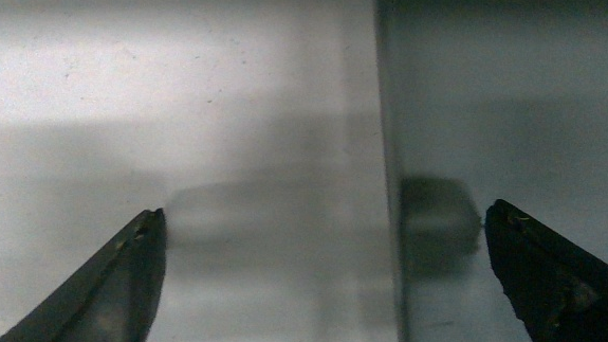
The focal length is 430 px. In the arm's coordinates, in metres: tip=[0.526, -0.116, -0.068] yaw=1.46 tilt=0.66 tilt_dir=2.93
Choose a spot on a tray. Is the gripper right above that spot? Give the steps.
Tray: pixel (496, 77)
Going straight down, the gripper lands at: (318, 222)
Error right in the image ≈ 0.046 m
Error up in the image ≈ 0.035 m
Image right, in the arm's axes = (cos(yaw), sin(yaw)) = (cos(1.46), sin(1.46)) = (0.111, 0.994)
Image up, in the arm's axes = (-sin(yaw), cos(yaw)) = (-0.994, 0.111)
Move = error right · image right + error up · image up = 0.046 · (0.111, 0.994) + 0.035 · (-0.994, 0.111) = (-0.030, 0.050) m
Target = tip + move = (0.526, -0.116) + (-0.030, 0.050) = (0.496, -0.066) m
Distance to move = √((-0.030)² + 0.050²) = 0.058 m
Lined up (within 0.02 m)? 0.058 ≥ 0.02, so no
